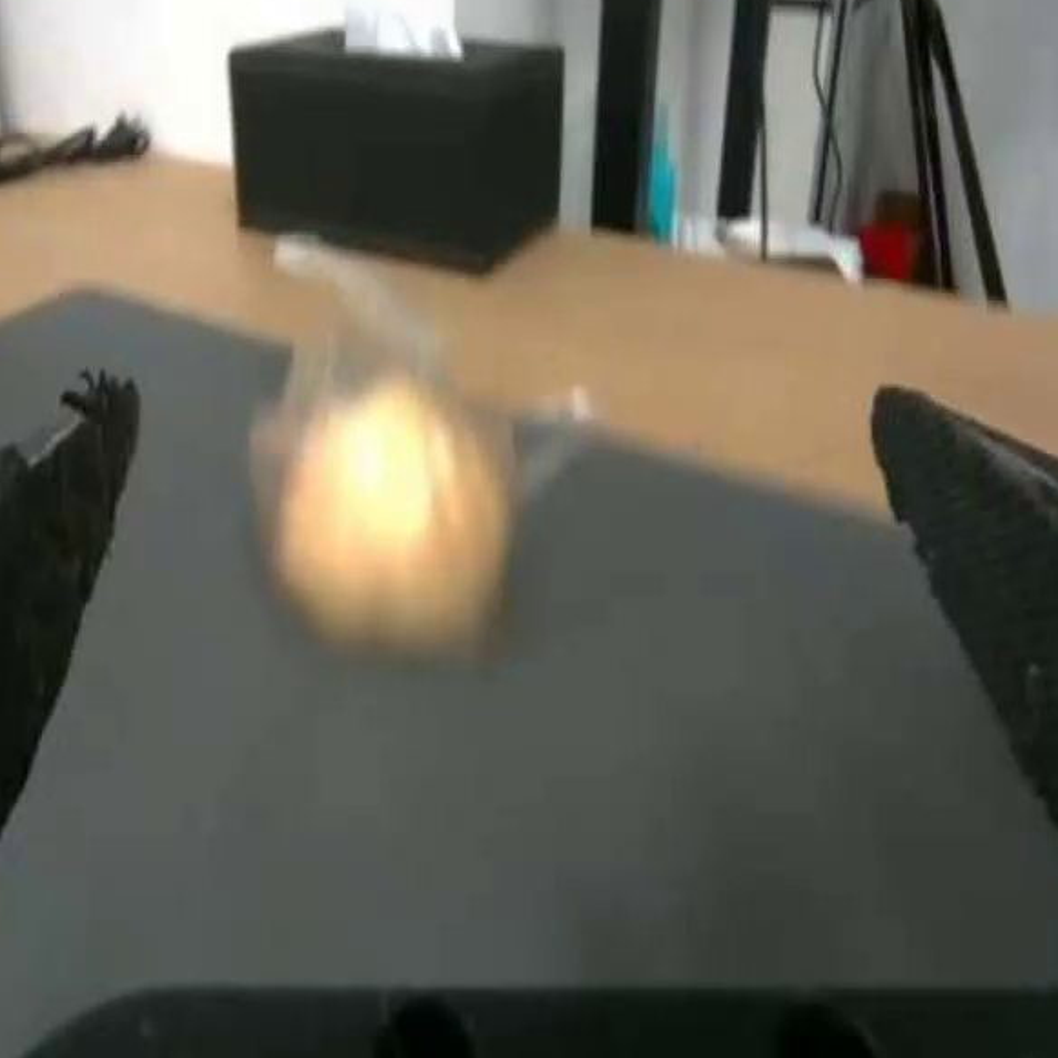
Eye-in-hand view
Question: Compute the real length of the black tissue box.
Answer: The longest visible dimension of the black tissue box is 22.9cm.

Question: Work out how far the black tissue box is from the camera's viewpoint.
Answer: The camera is separated from the black tissue box by 56.2cm.

